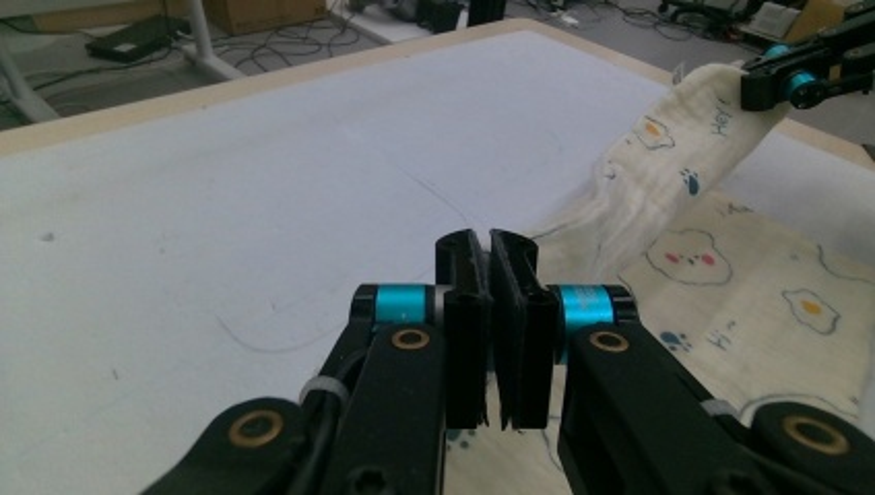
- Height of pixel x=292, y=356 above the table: 0.0 cm.
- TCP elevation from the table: 9.0 cm.
